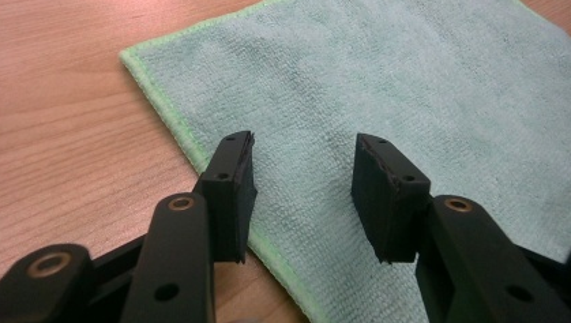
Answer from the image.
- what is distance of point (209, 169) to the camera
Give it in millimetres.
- Approximately 77 mm.
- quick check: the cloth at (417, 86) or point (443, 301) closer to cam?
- Point (443, 301), I think.
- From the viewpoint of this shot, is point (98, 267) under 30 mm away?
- No.
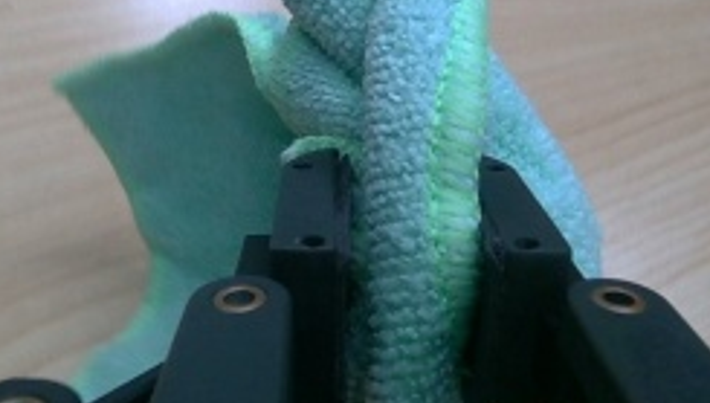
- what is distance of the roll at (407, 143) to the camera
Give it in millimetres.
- Approximately 91 mm.
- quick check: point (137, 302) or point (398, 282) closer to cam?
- Point (398, 282), I think.
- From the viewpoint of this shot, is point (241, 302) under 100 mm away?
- Yes.
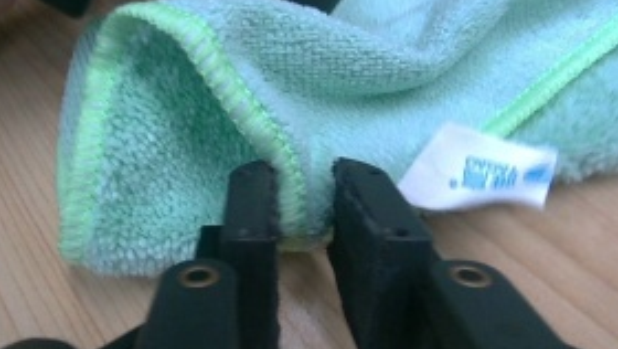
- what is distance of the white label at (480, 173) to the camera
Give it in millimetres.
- Approximately 103 mm.
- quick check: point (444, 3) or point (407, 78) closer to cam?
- Point (407, 78), I think.
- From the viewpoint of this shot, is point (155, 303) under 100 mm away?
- Yes.
